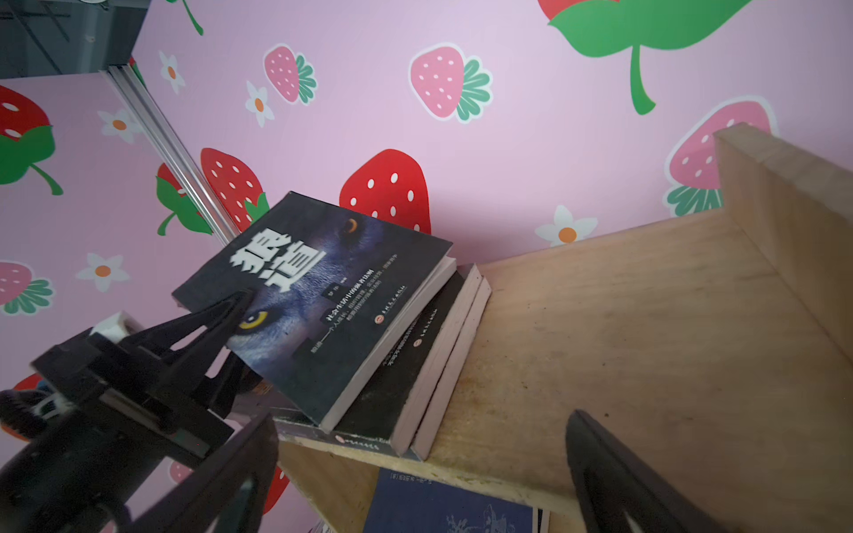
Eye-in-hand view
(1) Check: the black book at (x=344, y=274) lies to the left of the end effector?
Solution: Yes
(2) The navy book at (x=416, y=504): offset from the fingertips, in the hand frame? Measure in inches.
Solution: 0.3 inches to the left, 10.7 inches down and 4.5 inches forward
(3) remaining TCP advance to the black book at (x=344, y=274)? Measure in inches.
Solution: 5.0 inches
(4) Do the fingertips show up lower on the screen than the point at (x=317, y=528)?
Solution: No
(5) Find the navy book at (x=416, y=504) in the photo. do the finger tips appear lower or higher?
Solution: Higher
